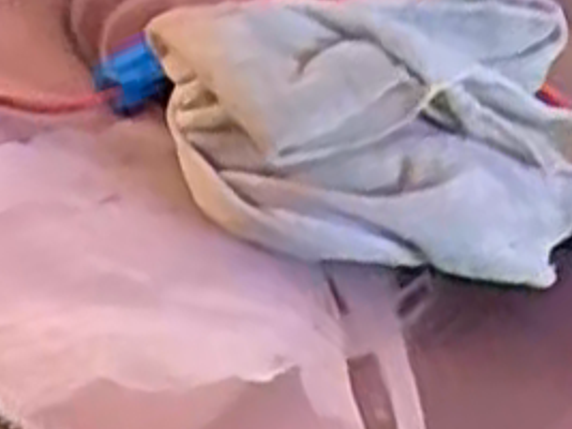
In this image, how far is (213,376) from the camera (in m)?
0.332

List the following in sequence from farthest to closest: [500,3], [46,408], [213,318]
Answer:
[500,3] → [213,318] → [46,408]

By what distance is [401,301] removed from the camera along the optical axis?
35.4 cm

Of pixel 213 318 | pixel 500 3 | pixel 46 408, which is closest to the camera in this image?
pixel 46 408

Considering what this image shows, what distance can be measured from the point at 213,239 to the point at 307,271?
2.6 centimetres

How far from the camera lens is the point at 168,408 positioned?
323 mm

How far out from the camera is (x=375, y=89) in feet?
1.127

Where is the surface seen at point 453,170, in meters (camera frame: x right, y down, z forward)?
(0.040, -0.011, 0.340)

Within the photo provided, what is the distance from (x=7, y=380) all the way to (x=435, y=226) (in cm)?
10.5

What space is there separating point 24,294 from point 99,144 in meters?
0.066

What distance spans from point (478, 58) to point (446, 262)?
0.076 metres

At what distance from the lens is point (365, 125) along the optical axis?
0.340 metres

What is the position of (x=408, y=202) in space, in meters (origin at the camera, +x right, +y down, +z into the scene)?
(0.029, -0.003, 0.337)

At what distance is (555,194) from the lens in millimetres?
354

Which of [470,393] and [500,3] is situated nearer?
[470,393]

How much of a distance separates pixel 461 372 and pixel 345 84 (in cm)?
7.4

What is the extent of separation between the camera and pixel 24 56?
45.5cm

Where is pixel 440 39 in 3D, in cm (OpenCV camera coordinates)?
(4.2, -4.8, 38.9)

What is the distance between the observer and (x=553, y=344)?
0.344m

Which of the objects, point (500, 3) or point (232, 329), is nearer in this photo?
point (232, 329)

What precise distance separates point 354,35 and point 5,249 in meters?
0.102

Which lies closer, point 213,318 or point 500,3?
point 213,318

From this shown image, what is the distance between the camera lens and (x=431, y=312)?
353mm
